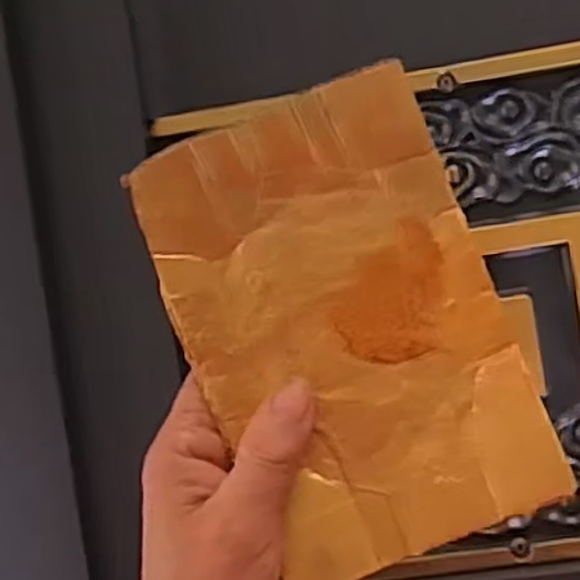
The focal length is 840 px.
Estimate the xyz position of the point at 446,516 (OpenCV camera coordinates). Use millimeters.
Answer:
(57, 82, 305)

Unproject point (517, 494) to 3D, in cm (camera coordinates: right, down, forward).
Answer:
(8.1, 7.3, 29.6)

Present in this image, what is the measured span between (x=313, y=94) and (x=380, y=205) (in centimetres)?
4.7

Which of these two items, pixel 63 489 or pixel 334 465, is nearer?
pixel 334 465

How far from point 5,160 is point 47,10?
8.4 cm

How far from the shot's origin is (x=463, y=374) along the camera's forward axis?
309 mm

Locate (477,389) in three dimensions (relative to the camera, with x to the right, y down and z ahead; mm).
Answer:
(69, 37, 306)

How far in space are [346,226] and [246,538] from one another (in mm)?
115

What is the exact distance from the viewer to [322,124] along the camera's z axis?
30.2 centimetres

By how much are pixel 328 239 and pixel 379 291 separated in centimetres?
2.7

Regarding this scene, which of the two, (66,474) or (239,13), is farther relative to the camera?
(239,13)

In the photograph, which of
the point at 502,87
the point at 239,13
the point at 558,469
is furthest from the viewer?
the point at 239,13

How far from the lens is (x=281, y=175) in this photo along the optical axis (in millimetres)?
309

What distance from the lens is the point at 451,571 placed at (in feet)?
1.45

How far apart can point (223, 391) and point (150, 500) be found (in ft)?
0.15

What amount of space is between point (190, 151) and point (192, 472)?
0.12 m

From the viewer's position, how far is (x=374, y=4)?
583 mm

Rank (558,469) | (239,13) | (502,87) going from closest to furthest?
(558,469) → (502,87) → (239,13)

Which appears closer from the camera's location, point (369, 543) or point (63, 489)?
point (369, 543)

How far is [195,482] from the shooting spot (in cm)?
30.6

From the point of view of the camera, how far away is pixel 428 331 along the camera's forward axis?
310mm

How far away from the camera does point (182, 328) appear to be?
0.31m

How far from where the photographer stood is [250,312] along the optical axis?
31.5 cm
